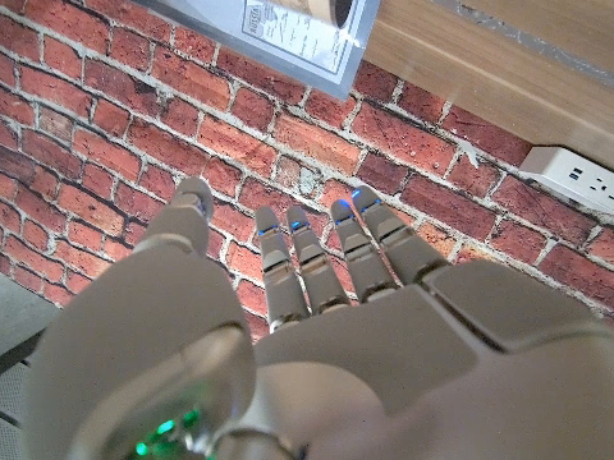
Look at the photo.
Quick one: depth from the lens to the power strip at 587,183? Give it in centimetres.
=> ~47.4cm
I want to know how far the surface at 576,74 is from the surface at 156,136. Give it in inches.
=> ~26.8in
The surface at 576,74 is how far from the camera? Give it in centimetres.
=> ~28.7cm
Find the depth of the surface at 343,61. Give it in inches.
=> ~12.7in
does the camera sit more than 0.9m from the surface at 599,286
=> Nope
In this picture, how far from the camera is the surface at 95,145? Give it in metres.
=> ~0.646m
